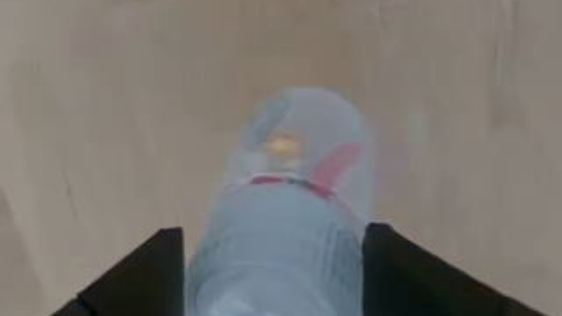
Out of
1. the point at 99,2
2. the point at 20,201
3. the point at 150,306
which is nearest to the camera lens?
the point at 150,306

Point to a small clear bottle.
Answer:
(276,244)

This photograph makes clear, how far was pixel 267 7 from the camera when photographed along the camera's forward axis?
138mm

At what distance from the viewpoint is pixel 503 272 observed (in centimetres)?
16.7

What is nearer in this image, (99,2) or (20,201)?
(99,2)

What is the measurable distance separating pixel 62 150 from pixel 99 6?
4.2 cm

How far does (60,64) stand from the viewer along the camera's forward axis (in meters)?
0.145

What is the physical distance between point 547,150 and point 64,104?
12.6 cm

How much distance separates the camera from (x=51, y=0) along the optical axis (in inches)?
5.43

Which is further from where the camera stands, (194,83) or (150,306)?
(194,83)

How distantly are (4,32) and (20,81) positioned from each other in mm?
13

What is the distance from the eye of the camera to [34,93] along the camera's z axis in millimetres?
148

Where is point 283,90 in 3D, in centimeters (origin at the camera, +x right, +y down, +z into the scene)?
(0.0, -1.7, 14.6)

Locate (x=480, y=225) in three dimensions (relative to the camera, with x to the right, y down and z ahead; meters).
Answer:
(0.053, 0.018, 0.161)

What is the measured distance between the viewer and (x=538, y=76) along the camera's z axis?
0.473 feet

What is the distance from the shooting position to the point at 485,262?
0.165m

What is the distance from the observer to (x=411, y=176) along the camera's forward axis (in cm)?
15.6
